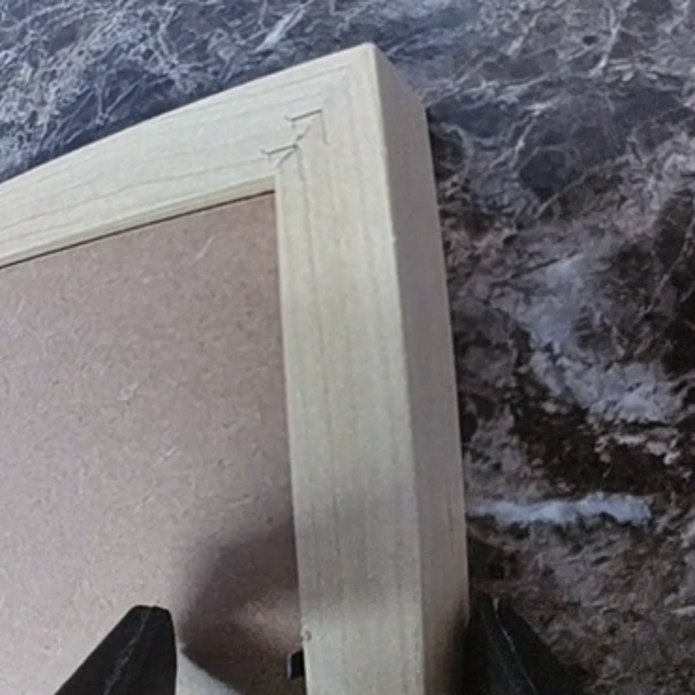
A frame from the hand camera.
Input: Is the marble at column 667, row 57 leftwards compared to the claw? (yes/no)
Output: No.
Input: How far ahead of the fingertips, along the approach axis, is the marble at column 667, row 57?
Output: About 1.6in.
